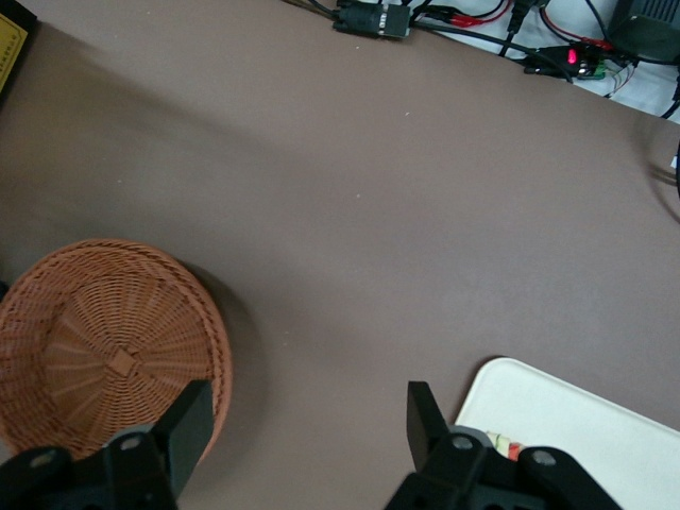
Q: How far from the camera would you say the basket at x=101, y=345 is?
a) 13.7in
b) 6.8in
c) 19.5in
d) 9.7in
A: c
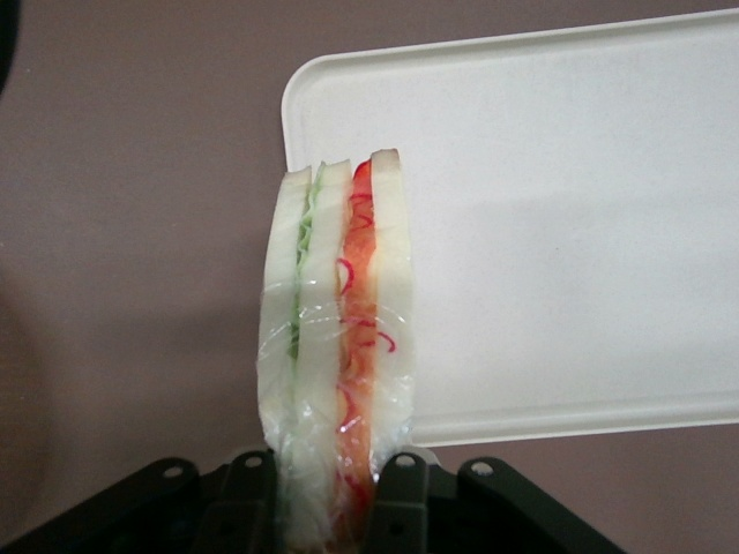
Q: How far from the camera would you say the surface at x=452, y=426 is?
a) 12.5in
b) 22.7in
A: a
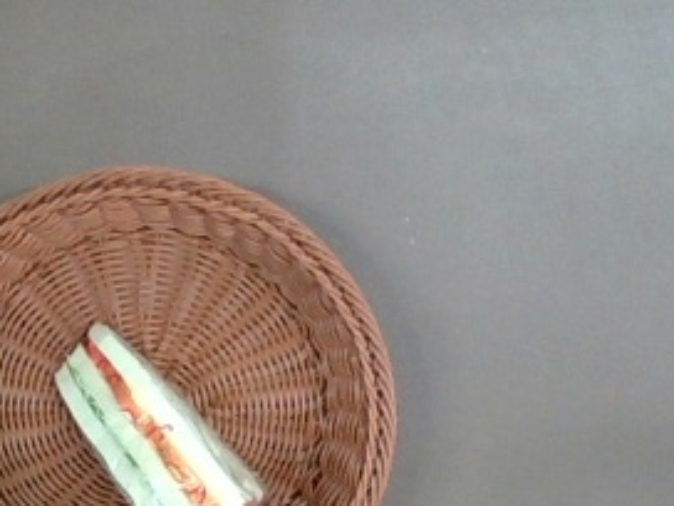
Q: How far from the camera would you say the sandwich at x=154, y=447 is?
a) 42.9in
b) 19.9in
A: b
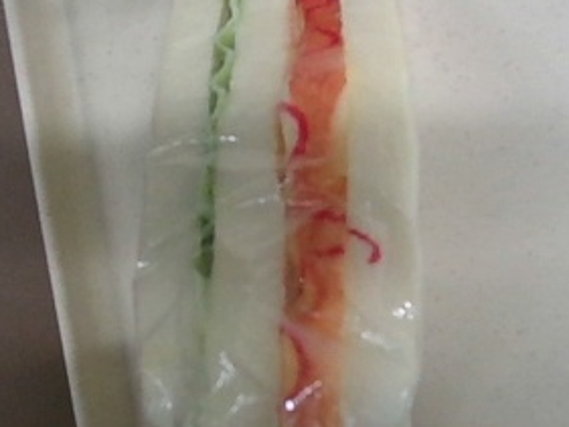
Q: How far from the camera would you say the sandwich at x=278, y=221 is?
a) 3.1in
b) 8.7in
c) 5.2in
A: c
